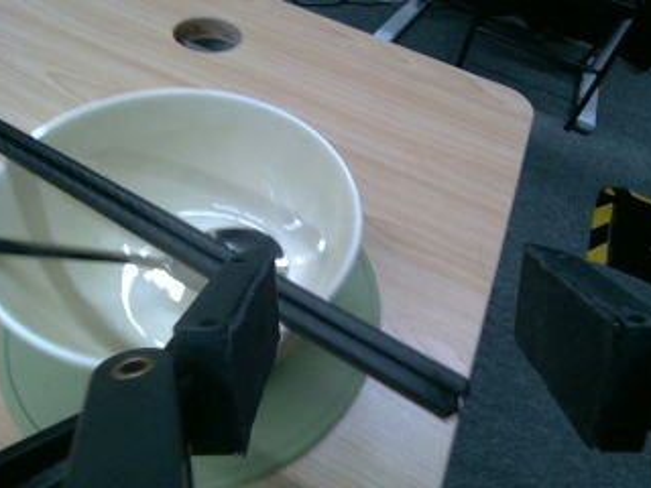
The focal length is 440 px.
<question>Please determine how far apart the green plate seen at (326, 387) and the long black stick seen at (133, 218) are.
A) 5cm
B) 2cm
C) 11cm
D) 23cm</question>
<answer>C) 11cm</answer>
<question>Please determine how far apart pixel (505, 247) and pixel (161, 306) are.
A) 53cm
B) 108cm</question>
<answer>B) 108cm</answer>
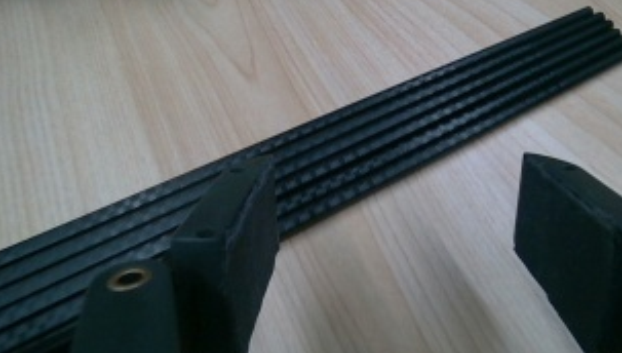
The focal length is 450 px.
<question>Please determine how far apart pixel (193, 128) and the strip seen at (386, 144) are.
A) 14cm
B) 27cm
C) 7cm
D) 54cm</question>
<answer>C) 7cm</answer>
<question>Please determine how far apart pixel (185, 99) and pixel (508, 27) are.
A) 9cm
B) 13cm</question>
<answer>B) 13cm</answer>
